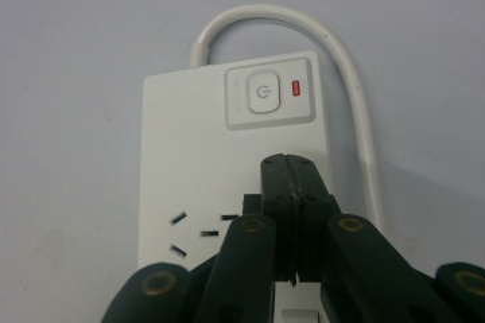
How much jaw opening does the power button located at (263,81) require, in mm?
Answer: The physical width of the power button located at (263,81) comes out to 13mm.
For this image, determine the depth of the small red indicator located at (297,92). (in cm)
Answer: From the viewpoint of this photo, the small red indicator located at (297,92) is 12.0cm away.
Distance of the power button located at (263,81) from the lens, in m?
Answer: The power button located at (263,81) is at a depth of 0.123m.
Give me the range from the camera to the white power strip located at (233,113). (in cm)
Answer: The white power strip located at (233,113) sits 12.5cm from the camera.
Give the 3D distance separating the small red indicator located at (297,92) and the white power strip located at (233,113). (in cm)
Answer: The small red indicator located at (297,92) and the white power strip located at (233,113) sit about 2.8cm from each other.
